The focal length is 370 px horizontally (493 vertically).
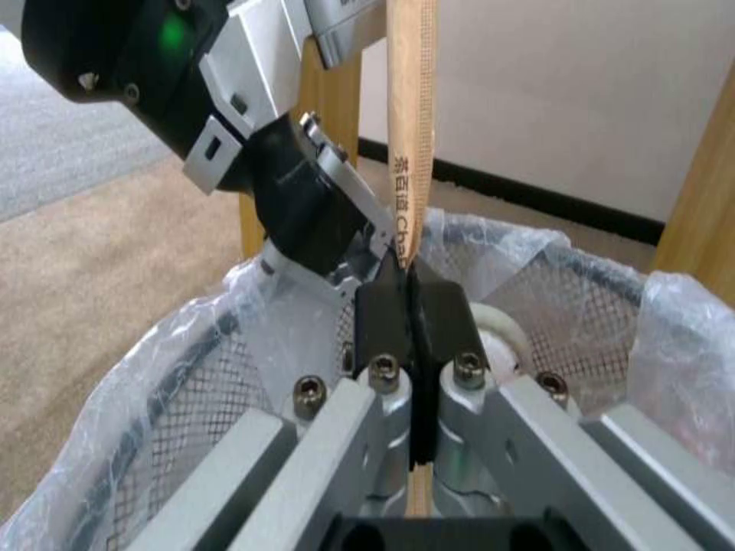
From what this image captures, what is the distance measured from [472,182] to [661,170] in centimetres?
44.3

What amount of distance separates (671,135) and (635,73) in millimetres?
135

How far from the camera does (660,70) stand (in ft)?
2.634

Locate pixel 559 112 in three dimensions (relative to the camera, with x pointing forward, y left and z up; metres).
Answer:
(0.919, -0.482, 0.307)

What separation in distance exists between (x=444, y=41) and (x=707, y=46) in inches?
21.90

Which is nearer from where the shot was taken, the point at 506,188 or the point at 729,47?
the point at 729,47

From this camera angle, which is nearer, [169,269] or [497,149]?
[169,269]

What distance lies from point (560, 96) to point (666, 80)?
210 mm

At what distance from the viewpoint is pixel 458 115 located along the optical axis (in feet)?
3.388

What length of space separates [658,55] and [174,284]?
107.2cm

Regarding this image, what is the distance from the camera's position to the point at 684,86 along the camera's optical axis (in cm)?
79.4

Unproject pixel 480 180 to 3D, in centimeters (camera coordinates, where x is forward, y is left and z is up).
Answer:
(106.1, -32.6, 20.6)

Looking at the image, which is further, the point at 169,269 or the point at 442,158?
the point at 442,158

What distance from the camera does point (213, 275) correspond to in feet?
2.367

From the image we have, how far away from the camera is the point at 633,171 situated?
2.911ft

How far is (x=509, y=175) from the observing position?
1.025 metres

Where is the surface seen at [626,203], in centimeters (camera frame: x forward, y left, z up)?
(91.7, -65.1, 13.7)

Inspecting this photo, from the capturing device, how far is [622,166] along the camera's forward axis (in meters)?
0.896

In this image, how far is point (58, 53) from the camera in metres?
0.119

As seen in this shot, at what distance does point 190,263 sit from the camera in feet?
2.423

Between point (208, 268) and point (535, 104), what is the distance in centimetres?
83.4
